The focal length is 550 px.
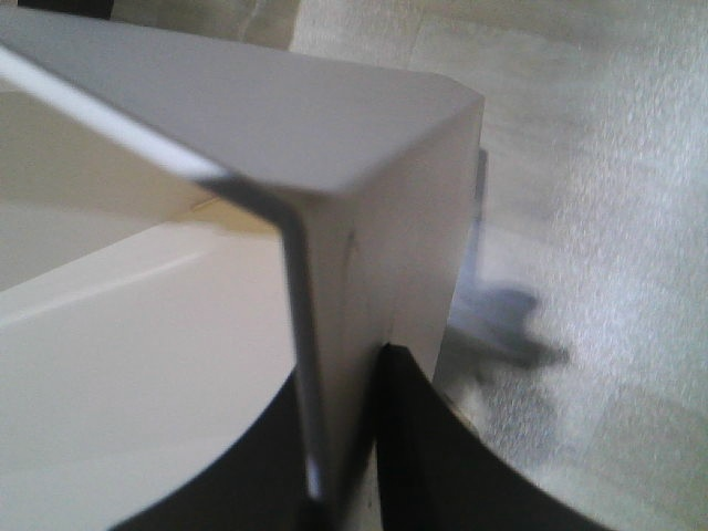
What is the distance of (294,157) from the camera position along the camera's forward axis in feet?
0.275

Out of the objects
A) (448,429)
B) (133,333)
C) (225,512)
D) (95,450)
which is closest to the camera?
(225,512)

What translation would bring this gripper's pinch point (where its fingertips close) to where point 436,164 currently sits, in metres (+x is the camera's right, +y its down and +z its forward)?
(0.021, -0.052, 0.027)

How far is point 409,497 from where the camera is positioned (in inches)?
2.94

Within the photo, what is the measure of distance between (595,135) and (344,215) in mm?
664

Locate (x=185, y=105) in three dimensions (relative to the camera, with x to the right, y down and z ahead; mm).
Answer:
(-29, -24, 93)

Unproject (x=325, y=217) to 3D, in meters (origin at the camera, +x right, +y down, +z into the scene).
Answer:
(-0.004, -0.004, 0.070)

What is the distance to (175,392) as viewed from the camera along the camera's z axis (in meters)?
0.316

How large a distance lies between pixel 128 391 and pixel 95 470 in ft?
0.195

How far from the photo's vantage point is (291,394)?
9.4cm

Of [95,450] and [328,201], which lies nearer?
[328,201]

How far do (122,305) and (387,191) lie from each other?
0.337 m

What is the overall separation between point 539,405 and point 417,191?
2.057 feet

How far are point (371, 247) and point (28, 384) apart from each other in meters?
0.275

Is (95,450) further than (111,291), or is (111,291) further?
(111,291)

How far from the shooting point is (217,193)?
0.235ft

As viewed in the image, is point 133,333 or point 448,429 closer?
point 448,429

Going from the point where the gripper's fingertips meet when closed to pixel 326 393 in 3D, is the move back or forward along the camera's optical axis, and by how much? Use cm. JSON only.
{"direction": "back", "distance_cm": 2.9}

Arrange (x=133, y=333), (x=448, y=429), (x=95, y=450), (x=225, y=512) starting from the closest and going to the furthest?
(x=225, y=512) < (x=448, y=429) < (x=95, y=450) < (x=133, y=333)

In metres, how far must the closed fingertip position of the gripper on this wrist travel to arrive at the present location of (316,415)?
0.033

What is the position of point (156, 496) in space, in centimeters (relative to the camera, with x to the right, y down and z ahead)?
(-8.6, 10.7, 23.7)

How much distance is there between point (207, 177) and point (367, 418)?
65 mm

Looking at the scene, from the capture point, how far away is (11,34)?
0.098 metres

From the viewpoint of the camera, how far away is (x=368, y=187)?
0.280 feet

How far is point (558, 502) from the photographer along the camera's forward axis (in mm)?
66

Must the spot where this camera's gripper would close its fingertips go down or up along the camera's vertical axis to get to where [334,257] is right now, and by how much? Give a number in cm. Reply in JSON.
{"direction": "up", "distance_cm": 2.9}

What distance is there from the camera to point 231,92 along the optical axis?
0.373 feet
